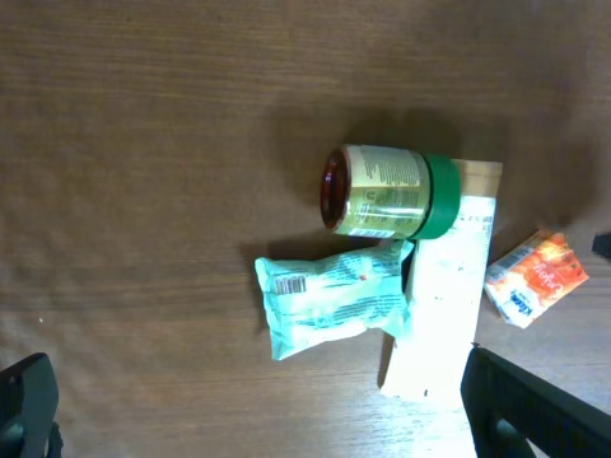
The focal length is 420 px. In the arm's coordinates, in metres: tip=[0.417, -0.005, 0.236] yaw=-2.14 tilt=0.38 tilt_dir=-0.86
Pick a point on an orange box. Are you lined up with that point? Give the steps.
Orange box: pixel (537, 276)
Spot straight below the gripper: (227, 242)
Gap right in the image: about 0.260 m
Gap up in the image: about -0.027 m
Image right, in the arm's axes = (cos(yaw), sin(yaw)) = (cos(-2.14), sin(-2.14)) = (-0.539, -0.842)
Image up, in the arm's axes = (-sin(yaw), cos(yaw)) = (0.842, -0.539)
Move = gap right * image right + gap up * image up = 0.260 * (-0.539, -0.842) + (-0.027) * (0.842, -0.539) = (-0.163, -0.204) m
New position = tip + move = (0.417, -0.005) + (-0.163, -0.204) = (0.254, -0.209) m
Length of the move = sqrt((-0.163)^2 + (-0.204)^2) = 0.261 m
Lined up (within 0.02 m)? 0.261 >= 0.02, so no
